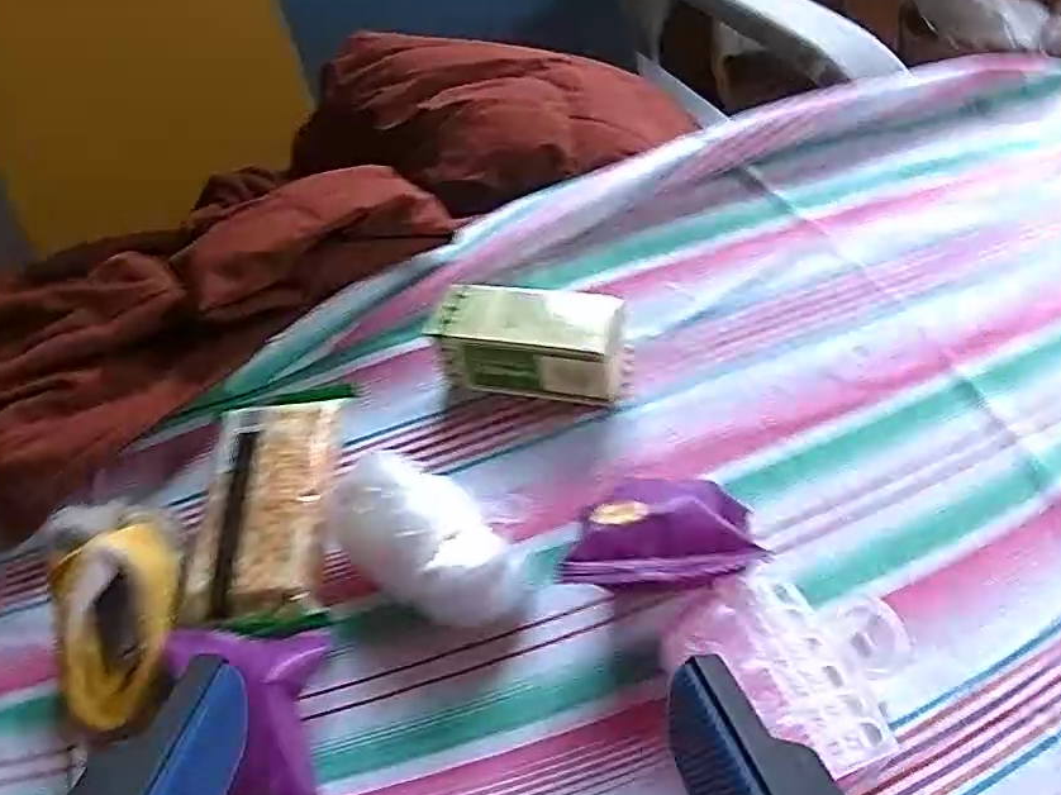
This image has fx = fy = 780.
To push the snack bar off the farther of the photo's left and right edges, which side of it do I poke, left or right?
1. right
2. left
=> 2
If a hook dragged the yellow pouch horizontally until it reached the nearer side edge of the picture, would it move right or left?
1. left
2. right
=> 1
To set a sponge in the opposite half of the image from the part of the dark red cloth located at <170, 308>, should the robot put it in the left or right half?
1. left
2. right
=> 2
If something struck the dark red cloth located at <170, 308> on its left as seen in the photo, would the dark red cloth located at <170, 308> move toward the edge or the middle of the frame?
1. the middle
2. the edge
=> 1
